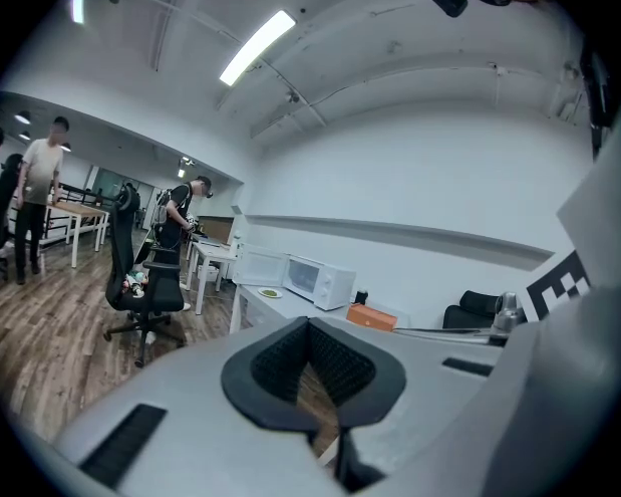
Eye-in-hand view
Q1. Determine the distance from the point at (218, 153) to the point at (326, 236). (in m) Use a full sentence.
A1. The actual distance between the point at (218, 153) and the point at (326, 236) is close to 2.63 m.

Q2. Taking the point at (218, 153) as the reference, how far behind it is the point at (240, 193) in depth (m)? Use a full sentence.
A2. The difference in camera distance, the point at (240, 193) minus the point at (218, 153), is 0.59 m.

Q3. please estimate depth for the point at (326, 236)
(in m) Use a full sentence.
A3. As far as I can tell, the point at (326, 236) is 1.86 m from the camera.

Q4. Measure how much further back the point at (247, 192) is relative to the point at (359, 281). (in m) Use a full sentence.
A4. Relative to the camera, the point at (247, 192) is deeper than the point at (359, 281) by 1.48 m.

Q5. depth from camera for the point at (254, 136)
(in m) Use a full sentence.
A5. In camera coordinates, the point at (254, 136) has a depth of 2.66 m.

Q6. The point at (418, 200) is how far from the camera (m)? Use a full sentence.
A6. Measured from the camera, the point at (418, 200) is 1.15 m away.

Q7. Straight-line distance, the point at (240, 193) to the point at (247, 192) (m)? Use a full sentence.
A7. A straight line from the point at (240, 193) to the point at (247, 192) would be 0.15 m long.

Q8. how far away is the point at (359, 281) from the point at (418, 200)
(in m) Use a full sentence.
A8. A string stretched from the point at (418, 200) to the point at (359, 281) would measure 0.96 m.

